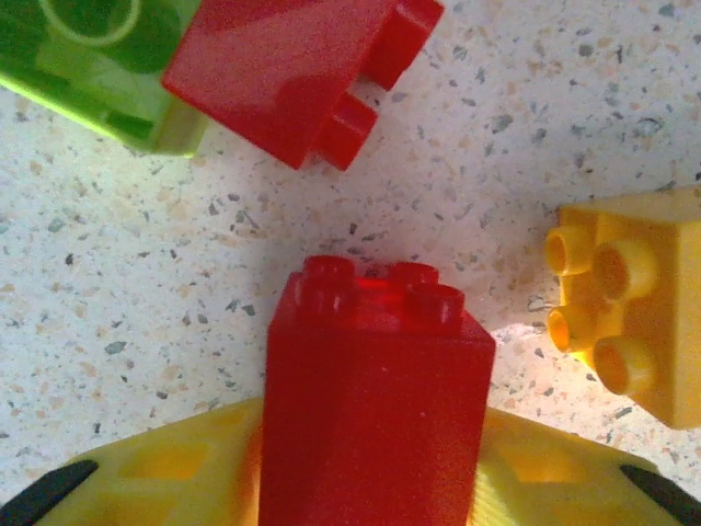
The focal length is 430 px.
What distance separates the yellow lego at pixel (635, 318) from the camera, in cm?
6.7
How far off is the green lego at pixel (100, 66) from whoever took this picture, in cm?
5.9
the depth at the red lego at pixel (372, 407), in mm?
62
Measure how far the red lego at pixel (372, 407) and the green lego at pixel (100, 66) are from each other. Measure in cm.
6.2
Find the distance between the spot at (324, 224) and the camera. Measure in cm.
8.5
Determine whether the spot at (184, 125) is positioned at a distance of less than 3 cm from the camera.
No
